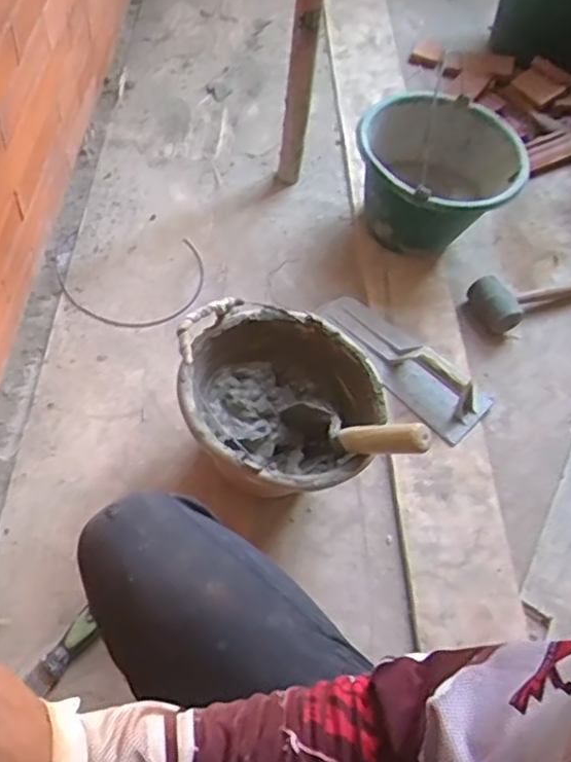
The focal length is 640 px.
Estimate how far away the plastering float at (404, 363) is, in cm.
100.0
